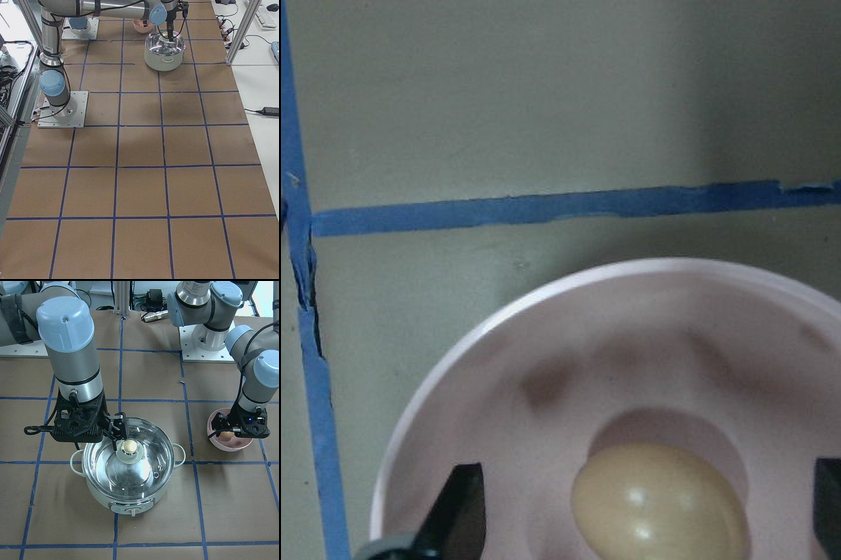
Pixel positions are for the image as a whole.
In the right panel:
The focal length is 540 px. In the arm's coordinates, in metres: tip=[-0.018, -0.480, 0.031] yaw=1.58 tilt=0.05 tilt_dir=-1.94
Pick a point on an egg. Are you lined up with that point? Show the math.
Egg: at (658, 508)
Going straight down, the gripper lands at: (643, 463)
Offset right in the picture ≈ 0.004 m
Offset up in the picture ≈ -0.011 m
Picture right, in the arm's axes = (cos(yaw), sin(yaw)) = (cos(1.58), sin(1.58)) = (-0.009, 1.000)
Picture up, in the arm's axes = (-sin(yaw), cos(yaw)) = (-1.000, -0.009)
Move = offset right × picture right + offset up × picture up = 0.004 × (-0.009, 1.000) + (-0.011) × (-1.000, -0.009) = (0.011, 0.004) m
Target = tip + move = (-0.018, -0.480) + (0.011, 0.004) = (-0.007, -0.476) m
Length of the move = √(0.011² + 0.004²) = 0.012 m
Lined up (within 0.02 m)? 0.012 < 0.02, so yes
